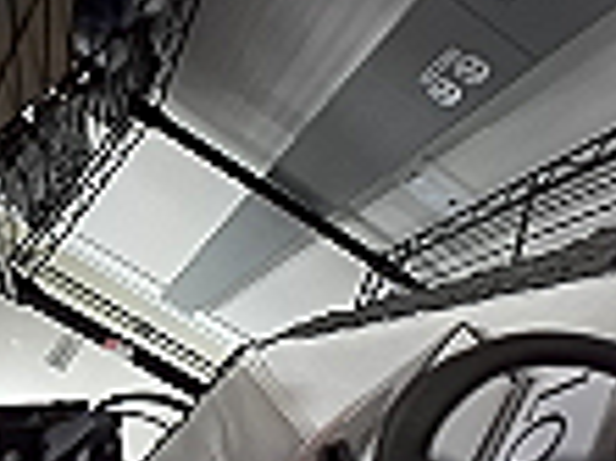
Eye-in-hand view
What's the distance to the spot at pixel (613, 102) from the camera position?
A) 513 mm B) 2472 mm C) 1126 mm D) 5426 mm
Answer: A) 513 mm
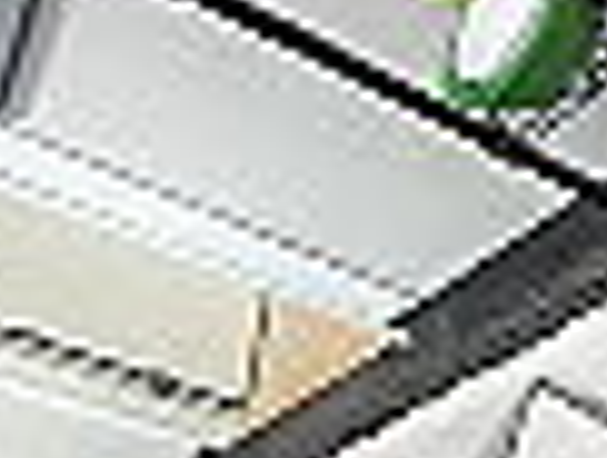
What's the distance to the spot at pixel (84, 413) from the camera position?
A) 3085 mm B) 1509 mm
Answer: A) 3085 mm
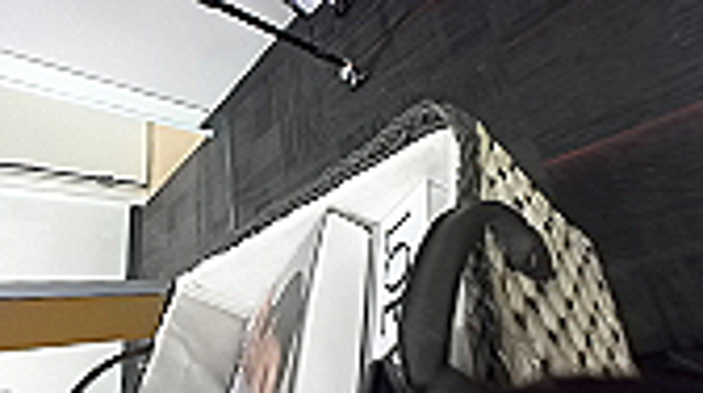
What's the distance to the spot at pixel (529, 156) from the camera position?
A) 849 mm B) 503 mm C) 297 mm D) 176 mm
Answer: A) 849 mm
